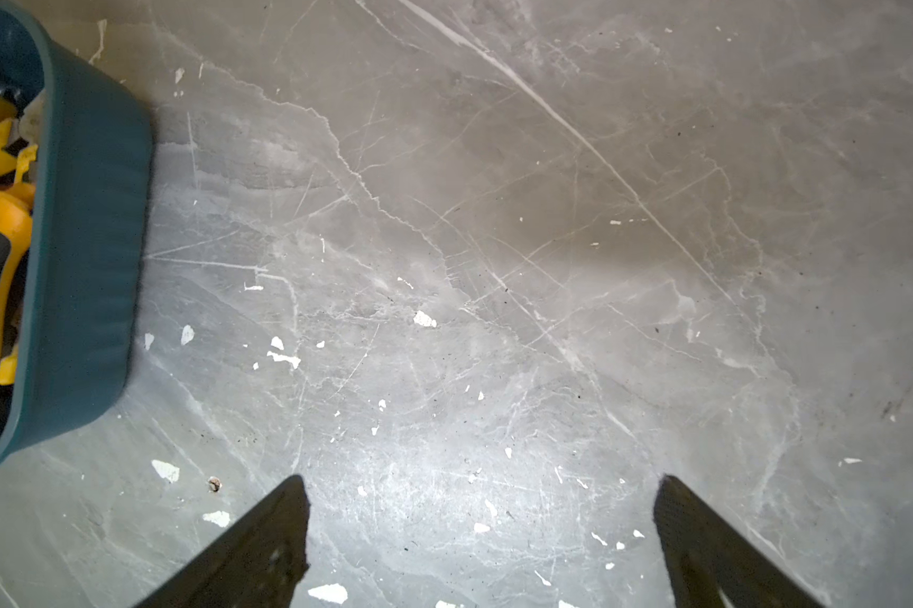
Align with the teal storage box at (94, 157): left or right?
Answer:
left
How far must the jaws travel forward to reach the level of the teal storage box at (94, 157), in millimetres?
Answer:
157mm
